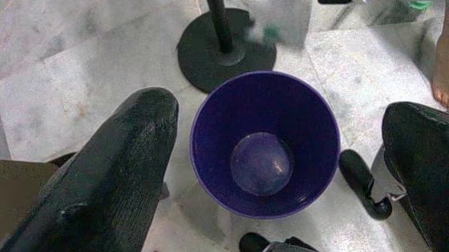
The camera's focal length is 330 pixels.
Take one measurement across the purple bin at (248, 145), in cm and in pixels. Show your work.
True size ≈ 26.3 cm
Edge pixels: (191, 145), (338, 145)
Apparent size = 338 − 191 = 147 px
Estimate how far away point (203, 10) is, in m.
0.988
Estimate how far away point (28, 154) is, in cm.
84.4
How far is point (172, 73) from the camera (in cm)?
92.0
